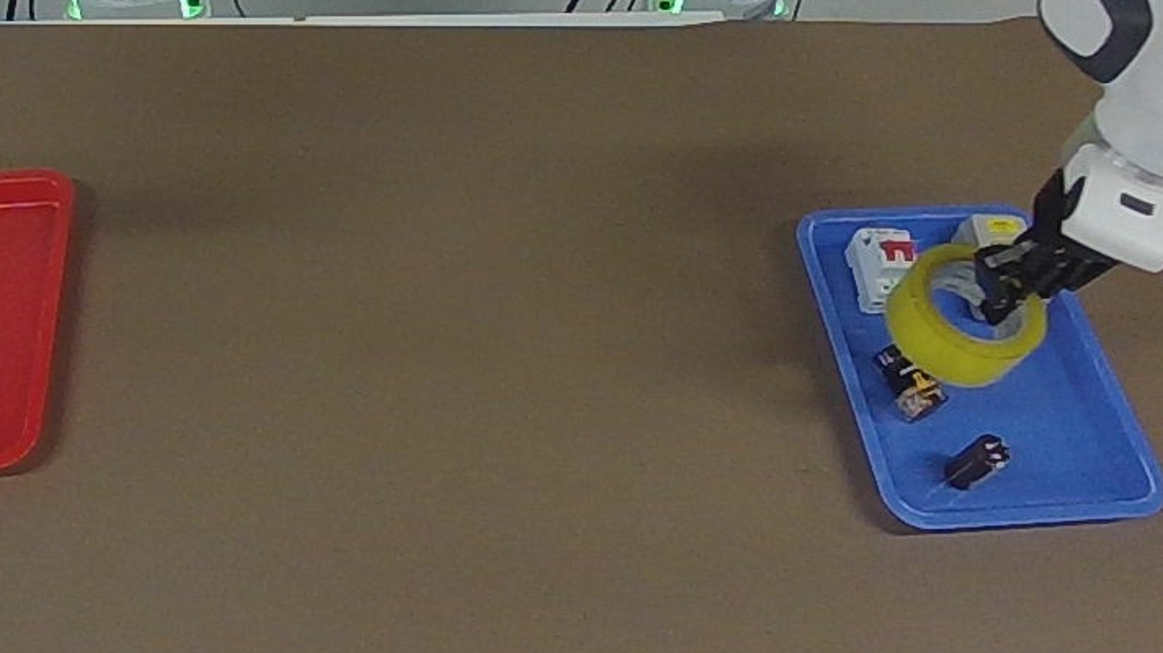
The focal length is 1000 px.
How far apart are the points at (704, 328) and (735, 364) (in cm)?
4.7
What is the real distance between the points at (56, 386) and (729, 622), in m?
0.634
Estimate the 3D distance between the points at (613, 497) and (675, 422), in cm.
9.9
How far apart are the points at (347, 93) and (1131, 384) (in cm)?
85.9
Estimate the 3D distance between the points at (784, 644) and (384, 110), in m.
0.681
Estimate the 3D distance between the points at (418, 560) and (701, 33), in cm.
73.7
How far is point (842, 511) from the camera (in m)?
0.893
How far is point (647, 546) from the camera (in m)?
0.874
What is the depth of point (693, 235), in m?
1.071
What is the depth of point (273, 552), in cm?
86.3
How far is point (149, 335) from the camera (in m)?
0.987
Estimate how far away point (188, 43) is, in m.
1.225
